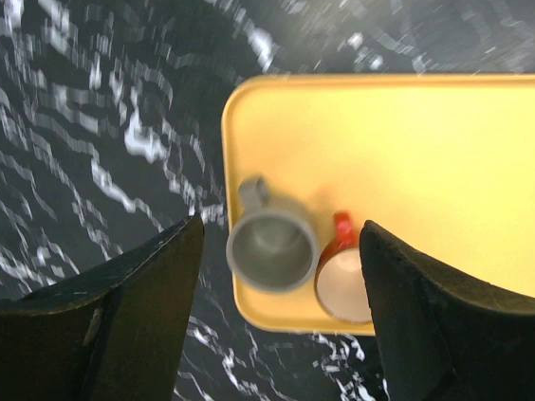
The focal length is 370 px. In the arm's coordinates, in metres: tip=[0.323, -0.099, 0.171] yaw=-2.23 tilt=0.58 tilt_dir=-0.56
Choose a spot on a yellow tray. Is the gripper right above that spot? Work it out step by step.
Yellow tray: at (472, 166)
Spot straight below the gripper: (295, 144)
Error right in the picture ≈ 0.137 m
Error up in the picture ≈ -0.014 m
Picture right, in the arm's axes = (cos(yaw), sin(yaw)) = (cos(-2.23), sin(-2.23)) = (-0.612, -0.790)
Picture up, in the arm's axes = (-sin(yaw), cos(yaw)) = (0.790, -0.612)
Move = error right × picture right + error up × picture up = 0.137 × (-0.612, -0.790) + (-0.014) × (0.790, -0.612) = (-0.095, -0.100) m
New position = tip + move = (0.323, -0.099) + (-0.095, -0.100) = (0.228, -0.199) m
Length of the move = √((-0.095)² + (-0.100)²) = 0.138 m
Lined up (within 0.02 m)? 0.138 ≥ 0.02, so no
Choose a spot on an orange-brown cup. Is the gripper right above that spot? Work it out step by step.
Orange-brown cup: at (341, 297)
Spot straight below the gripper: (295, 144)
Error right in the picture ≈ 0.038 m
Error up in the picture ≈ -0.102 m
Picture right, in the arm's axes = (cos(yaw), sin(yaw)) = (cos(-2.23), sin(-2.23)) = (-0.612, -0.790)
Picture up, in the arm's axes = (-sin(yaw), cos(yaw)) = (0.790, -0.612)
Move = error right × picture right + error up × picture up = 0.038 × (-0.612, -0.790) + (-0.102) × (0.790, -0.612) = (-0.104, 0.032) m
New position = tip + move = (0.323, -0.099) + (-0.104, 0.032) = (0.219, -0.067) m
Length of the move = √((-0.104)² + 0.032²) = 0.109 m
Lined up (within 0.02 m)? 0.109 ≥ 0.02, so no
